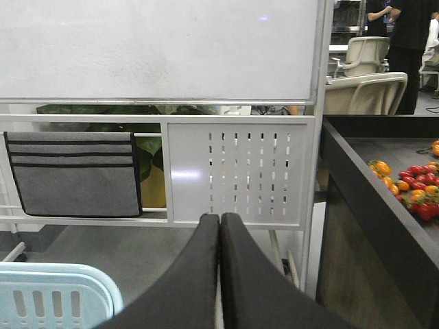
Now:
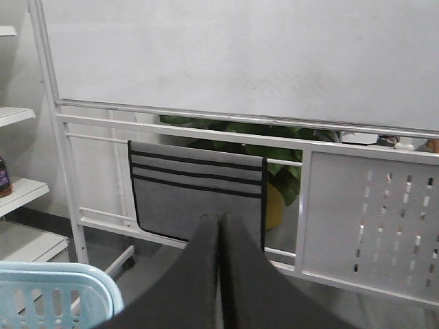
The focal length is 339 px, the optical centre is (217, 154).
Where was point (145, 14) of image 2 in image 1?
[9, 15]
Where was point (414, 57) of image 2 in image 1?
[224, 48]
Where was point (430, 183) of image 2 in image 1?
[249, 137]
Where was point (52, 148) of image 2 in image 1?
out of view
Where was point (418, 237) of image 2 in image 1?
[248, 177]
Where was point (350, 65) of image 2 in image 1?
[184, 55]
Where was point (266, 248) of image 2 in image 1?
[143, 208]
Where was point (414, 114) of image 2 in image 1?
[231, 88]
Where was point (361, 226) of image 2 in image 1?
[210, 176]
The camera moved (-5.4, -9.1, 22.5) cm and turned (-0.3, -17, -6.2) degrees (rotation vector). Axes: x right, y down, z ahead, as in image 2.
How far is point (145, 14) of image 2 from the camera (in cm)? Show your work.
In image 1: (9, 15)
Lens distortion: small
With the camera's turn undone = (9, 15) rotated by (0.3, 17, 6.2) degrees = (142, 15)
Parallax in x = 142 − 145 = -3 px, too small to triangulate
Estimated depth ≈ 81.5 cm
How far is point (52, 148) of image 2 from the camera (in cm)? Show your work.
In image 1: out of view, so can't triangulate
Estimated depth ≈ 159.1 cm
